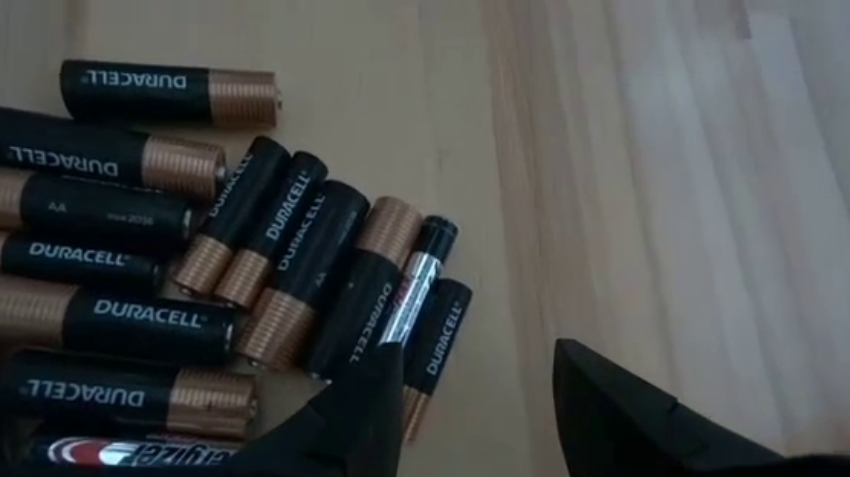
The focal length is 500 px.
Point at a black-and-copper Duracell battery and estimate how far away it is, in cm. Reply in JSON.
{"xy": [31, 139], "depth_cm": 11.0}
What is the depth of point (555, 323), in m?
0.145
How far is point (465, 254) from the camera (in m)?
0.143
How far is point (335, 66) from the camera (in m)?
0.147
